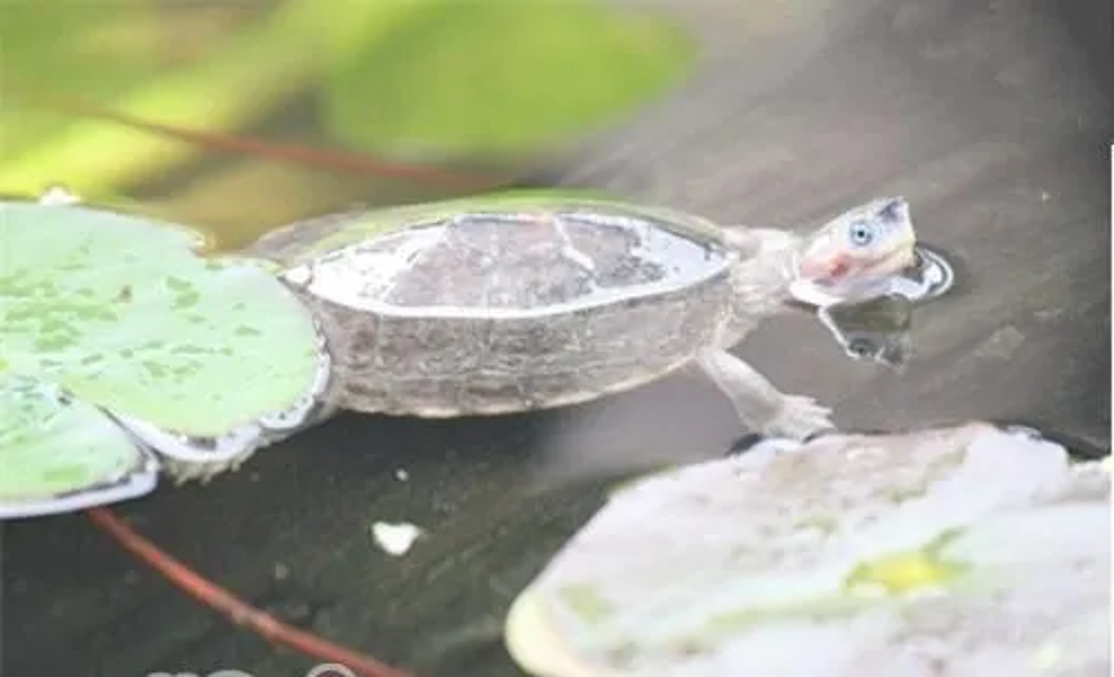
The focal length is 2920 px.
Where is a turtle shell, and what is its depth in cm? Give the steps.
Pixel: (506, 301)
Endpoints: (315, 310), (729, 292)
Size in the image = sqrt((729 - 315)^2 + (310 - 292)^2) = 414 px
True size: about 13.5 cm
Depth = focal length * true size / size in the image = 2920 * 13.5 / 414 = 95.2 cm
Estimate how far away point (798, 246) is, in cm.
96.6
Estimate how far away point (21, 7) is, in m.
1.101
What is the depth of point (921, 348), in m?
0.930
